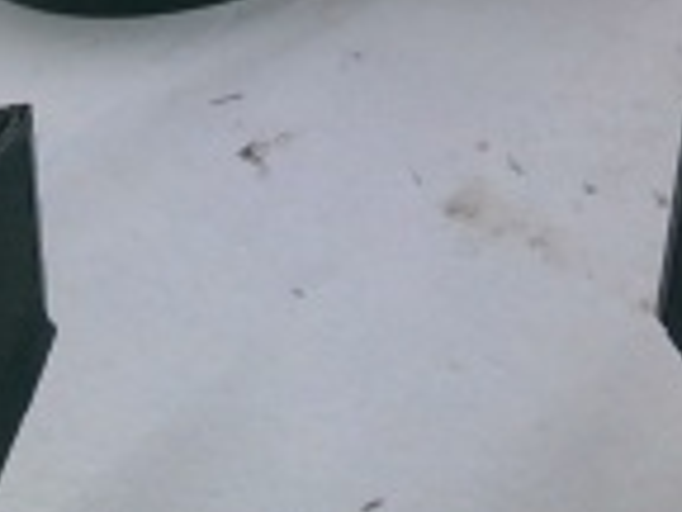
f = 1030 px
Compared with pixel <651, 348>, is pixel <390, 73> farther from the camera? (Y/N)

Y

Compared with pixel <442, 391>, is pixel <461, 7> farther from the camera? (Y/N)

Y

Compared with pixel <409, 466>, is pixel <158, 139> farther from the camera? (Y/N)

Y

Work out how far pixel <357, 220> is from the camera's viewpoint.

8.6 inches

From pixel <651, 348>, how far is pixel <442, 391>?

1.5 inches

